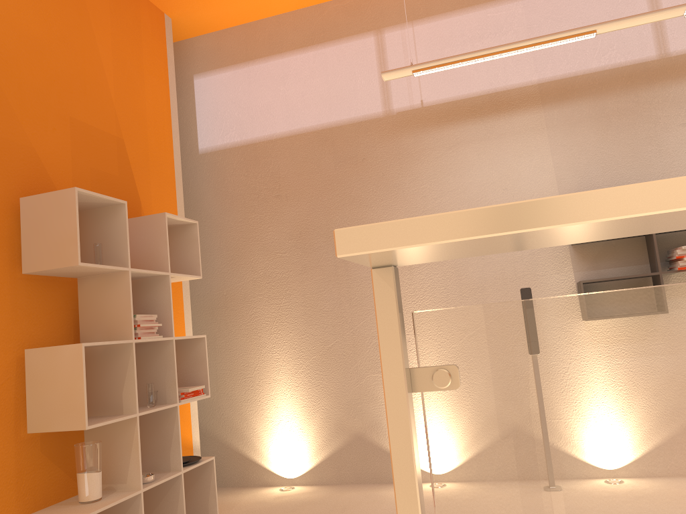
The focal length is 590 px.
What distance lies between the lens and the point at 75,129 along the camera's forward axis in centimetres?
364

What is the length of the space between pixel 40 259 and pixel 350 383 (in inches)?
95.0

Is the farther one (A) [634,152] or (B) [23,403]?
(A) [634,152]

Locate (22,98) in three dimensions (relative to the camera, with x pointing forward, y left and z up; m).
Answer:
(3.27, 1.76, 0.87)

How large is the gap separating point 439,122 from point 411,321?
5.03 ft

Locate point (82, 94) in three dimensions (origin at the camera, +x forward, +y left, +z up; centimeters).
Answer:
(375, 164, 103)

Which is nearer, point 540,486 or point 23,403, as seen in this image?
point 540,486

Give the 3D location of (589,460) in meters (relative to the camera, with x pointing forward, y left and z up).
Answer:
(0.69, -0.29, -0.24)

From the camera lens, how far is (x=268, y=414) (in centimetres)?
473

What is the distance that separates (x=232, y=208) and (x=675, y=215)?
4.62 metres

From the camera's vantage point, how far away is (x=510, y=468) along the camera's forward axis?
2.34ft

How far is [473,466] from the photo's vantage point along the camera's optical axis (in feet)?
2.38

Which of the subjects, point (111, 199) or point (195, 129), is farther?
point (195, 129)

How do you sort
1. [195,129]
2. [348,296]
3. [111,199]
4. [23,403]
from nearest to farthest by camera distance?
[23,403] → [111,199] → [348,296] → [195,129]

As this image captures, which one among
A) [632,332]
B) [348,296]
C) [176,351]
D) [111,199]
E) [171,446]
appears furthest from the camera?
[348,296]

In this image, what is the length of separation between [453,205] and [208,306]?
217 cm

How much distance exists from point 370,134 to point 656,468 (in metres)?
4.20

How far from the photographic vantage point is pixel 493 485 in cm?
72

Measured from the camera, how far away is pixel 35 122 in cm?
334

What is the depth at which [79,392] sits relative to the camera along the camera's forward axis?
9.44 ft

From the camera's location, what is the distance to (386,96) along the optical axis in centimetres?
468

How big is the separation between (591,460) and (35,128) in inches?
136

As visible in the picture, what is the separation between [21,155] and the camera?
3.20m
